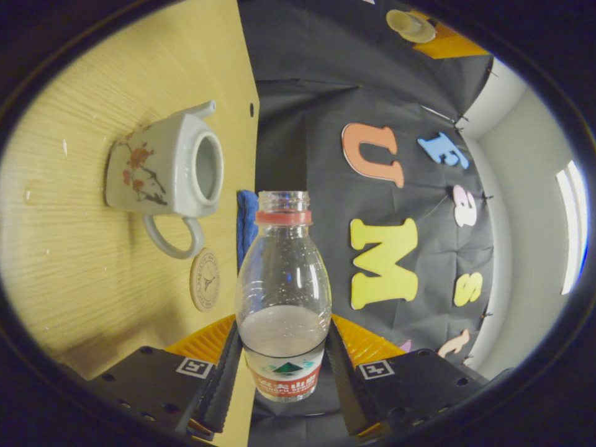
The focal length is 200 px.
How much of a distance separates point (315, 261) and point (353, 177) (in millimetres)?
707

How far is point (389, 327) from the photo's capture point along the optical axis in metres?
0.612

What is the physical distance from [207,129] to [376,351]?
0.561ft

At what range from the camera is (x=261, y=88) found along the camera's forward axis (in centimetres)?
79.4

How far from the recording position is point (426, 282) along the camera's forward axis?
0.689 metres

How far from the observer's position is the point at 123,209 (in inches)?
3.00

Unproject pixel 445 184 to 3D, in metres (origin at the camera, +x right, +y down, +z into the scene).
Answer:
(0.805, -0.248, 0.841)

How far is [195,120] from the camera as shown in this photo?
8.3cm

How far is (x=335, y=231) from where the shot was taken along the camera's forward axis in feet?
2.258

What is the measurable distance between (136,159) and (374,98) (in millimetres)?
1247

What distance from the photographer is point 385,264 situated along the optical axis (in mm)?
680

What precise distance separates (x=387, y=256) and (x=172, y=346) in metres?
0.740

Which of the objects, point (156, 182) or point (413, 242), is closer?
point (156, 182)

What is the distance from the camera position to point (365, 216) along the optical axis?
71.7 centimetres

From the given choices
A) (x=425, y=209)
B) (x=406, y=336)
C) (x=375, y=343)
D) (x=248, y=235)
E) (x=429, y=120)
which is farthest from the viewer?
(x=429, y=120)

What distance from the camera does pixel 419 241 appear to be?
72.5 cm

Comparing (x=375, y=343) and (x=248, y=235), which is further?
(x=248, y=235)

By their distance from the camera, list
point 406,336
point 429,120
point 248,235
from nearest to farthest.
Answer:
1. point 248,235
2. point 406,336
3. point 429,120

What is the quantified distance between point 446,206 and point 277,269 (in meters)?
1.048

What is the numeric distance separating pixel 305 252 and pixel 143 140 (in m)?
0.114

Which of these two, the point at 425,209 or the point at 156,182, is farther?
the point at 425,209

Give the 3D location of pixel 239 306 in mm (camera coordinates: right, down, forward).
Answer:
(-34, 56, 105)

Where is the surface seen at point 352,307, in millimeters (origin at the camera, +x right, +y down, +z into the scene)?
(196, 333, 630)
